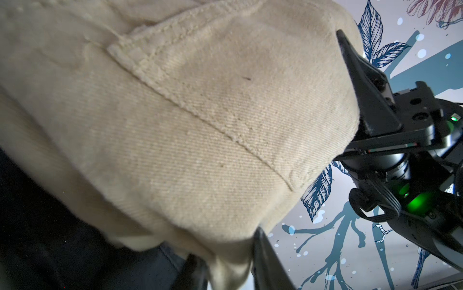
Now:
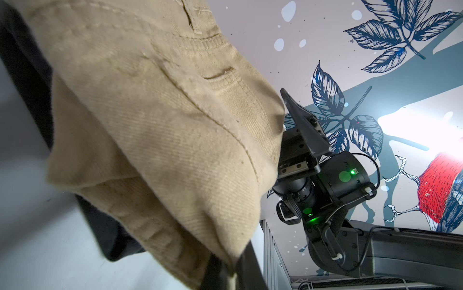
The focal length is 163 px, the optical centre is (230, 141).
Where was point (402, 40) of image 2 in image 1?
hidden
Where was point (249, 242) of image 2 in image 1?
moved
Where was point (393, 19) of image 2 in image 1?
hidden
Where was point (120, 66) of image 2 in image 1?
moved
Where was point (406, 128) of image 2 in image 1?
hidden
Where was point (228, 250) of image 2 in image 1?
moved
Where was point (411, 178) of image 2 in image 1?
hidden
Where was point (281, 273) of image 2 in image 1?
out of view
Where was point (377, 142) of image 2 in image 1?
hidden
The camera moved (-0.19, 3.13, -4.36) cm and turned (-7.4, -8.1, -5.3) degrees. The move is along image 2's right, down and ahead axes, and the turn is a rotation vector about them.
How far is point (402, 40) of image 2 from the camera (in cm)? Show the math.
Match in image 1: hidden, so can't triangulate
Depth by eye ≈ 33.2 cm
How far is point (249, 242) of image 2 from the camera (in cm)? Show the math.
Match in image 1: it moved, so can't triangulate
Depth by eye ≈ 7.9 cm
